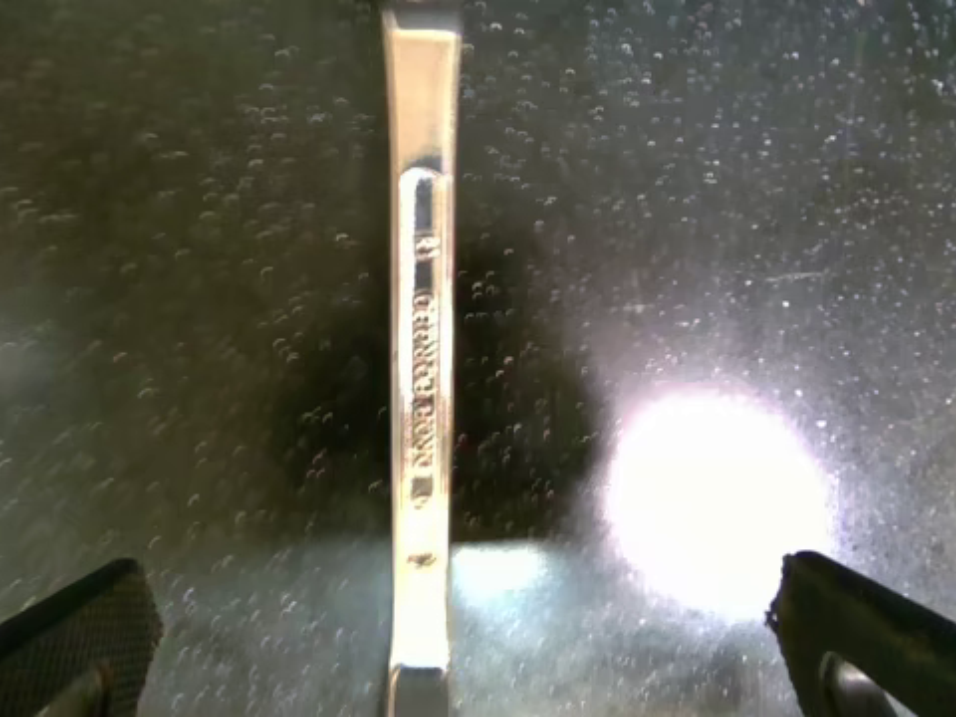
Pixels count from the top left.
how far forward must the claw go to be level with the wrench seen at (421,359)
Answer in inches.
~2.1 inches

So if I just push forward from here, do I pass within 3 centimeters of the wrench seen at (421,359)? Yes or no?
yes

